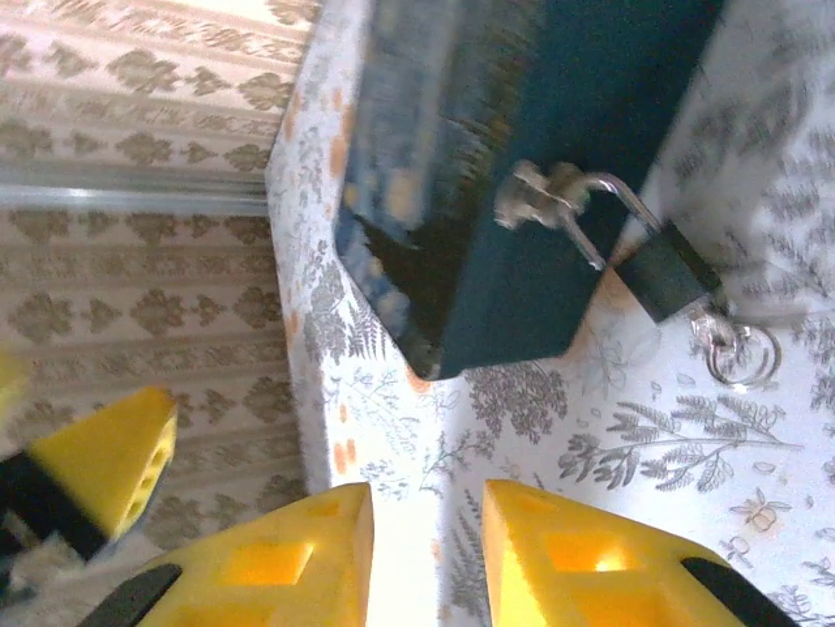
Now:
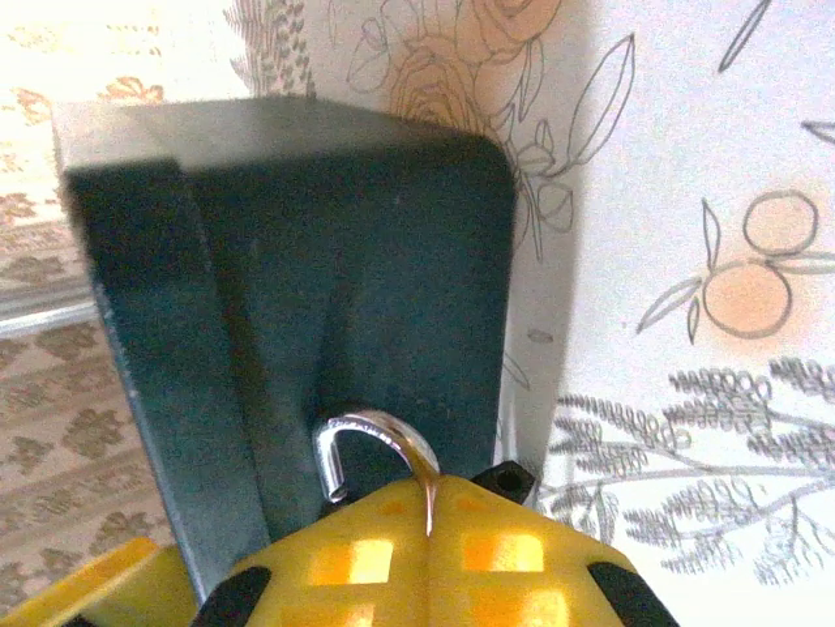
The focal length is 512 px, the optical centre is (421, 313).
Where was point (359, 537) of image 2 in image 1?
moved
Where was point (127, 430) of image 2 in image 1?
[188, 318]
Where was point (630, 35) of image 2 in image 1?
out of view
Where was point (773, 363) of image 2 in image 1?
out of view
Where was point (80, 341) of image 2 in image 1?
[163, 229]
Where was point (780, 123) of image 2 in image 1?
out of view
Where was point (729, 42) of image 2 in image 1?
out of view
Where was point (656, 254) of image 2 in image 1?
out of view
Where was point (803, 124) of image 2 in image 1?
out of view
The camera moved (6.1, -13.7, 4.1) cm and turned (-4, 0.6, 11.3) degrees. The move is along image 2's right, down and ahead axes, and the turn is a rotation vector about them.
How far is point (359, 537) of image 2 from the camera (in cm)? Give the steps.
Same point in image 1: it moved, so can't triangulate
Estimated depth: about 7.1 cm
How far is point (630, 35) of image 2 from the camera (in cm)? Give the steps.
Same point in image 1: out of view, so can't triangulate
Estimated depth: about 7.3 cm
